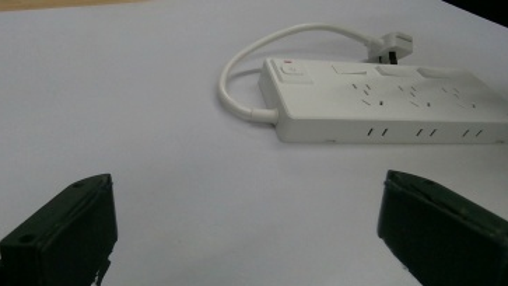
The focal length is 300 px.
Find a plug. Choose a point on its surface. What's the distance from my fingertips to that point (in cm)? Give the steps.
Where the fingertips would meet: at (243, 185), depth ≈ 11.2 cm
Plug: at (395, 48), depth ≈ 30.9 cm
Forward = object depth - fingertip depth = 30.9 - 11.2 = 19.7 cm
Right of the fingertips ≈ 17.6 cm
Down from the fingertips ≈ -12.9 cm
Straight-line distance = sqrt(forward^2 + right^2 + down^2) = sqrt(19.7^2 + 17.6^2 + (-12.9)^2) = 29.4 cm
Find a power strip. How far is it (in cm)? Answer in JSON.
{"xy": [342, 101], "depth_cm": 23.4}
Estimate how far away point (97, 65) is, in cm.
27.4
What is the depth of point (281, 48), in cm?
34.0
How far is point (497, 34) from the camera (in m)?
0.461
